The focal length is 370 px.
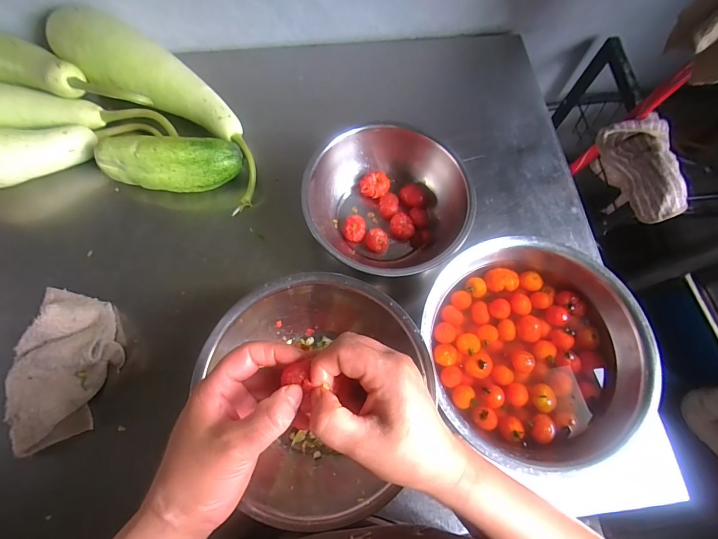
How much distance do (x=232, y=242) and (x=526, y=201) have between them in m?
0.435

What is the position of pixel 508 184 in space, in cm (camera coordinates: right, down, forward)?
(23.2, -13.2, 57.3)

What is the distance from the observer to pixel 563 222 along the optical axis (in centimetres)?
54.8

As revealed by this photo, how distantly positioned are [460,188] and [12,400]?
1.912ft

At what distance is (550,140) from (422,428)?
54.7 centimetres

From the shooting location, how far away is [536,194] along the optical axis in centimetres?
56.7

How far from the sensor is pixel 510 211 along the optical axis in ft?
1.802

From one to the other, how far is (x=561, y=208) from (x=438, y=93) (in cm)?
27.2

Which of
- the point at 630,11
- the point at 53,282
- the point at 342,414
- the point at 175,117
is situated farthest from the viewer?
the point at 630,11

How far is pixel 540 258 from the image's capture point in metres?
0.488

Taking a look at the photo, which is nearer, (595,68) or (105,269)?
(105,269)

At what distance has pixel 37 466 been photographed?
420 mm

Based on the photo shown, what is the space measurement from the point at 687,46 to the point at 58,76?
0.843 m

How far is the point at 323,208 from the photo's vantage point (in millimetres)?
511

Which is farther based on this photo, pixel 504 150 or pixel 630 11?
pixel 630 11

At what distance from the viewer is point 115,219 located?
534 mm

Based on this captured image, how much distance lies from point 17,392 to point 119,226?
234mm

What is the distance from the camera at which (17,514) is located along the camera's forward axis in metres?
0.405

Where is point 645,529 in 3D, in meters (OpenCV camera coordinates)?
(0.913, 0.829, 1.181)

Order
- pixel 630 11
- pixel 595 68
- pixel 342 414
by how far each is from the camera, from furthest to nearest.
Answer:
pixel 595 68 > pixel 630 11 > pixel 342 414

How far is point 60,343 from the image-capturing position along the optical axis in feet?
1.342

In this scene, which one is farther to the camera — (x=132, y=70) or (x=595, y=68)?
(x=595, y=68)

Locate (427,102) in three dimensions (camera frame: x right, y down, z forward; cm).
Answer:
(11.5, -27.9, 61.9)
